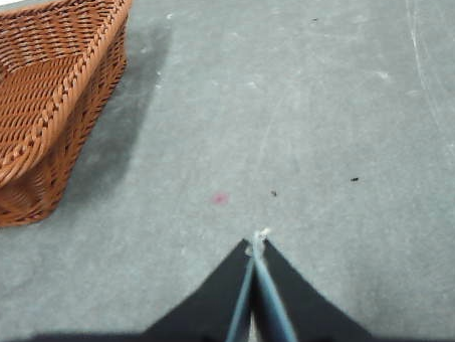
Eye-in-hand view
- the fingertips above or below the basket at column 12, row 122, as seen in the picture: Below.
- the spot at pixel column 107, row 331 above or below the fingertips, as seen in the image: Below.
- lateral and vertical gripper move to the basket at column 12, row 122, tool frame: 0.222 m left; 0.044 m down.
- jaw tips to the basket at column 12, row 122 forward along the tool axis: 0.281 m.
